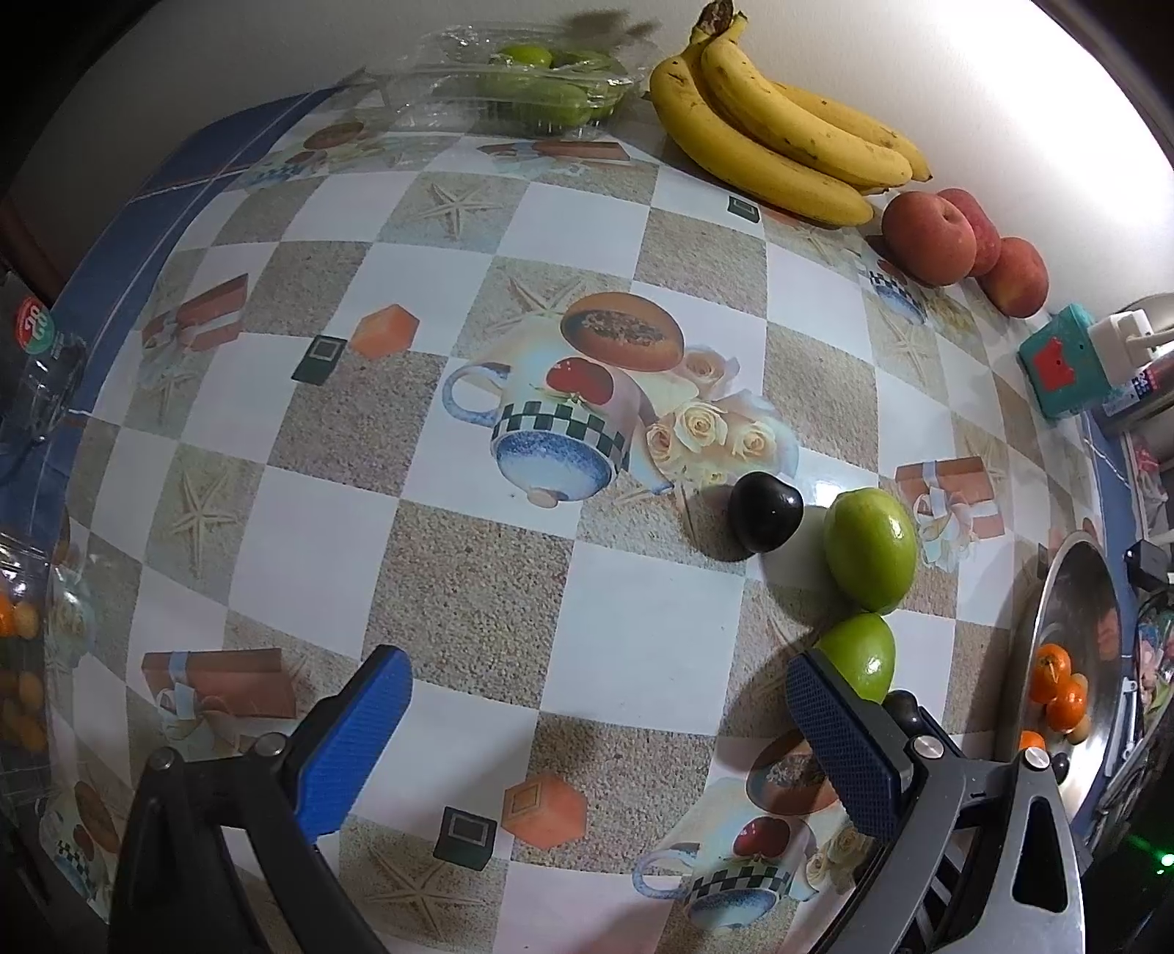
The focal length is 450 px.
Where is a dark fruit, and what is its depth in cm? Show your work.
Pixel: (764, 511)
Edge pixels: (743, 546), (780, 480)
Span in the image = √((780 - 743)² + (546 - 480)²) = 76 px
Actual span ≈ 2.7 cm
Depth = focal length · actual span / span in the image = 450 · 2.7 / 76 = 16.0 cm
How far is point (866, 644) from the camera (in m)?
0.138
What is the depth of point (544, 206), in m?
0.196
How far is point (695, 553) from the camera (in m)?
0.167
